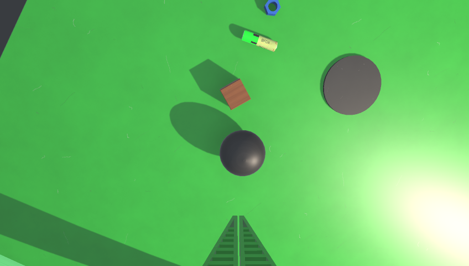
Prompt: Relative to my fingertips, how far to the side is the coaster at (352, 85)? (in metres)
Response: Right by 0.175 metres.

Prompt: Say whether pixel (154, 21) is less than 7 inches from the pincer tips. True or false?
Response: False.

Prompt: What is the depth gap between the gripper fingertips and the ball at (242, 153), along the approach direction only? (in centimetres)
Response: 18.3 centimetres.

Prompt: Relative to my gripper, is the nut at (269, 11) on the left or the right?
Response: Right.

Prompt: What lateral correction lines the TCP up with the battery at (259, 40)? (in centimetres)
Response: Right by 3.2 centimetres.

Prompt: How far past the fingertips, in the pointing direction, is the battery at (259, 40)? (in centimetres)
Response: 23.8 centimetres.

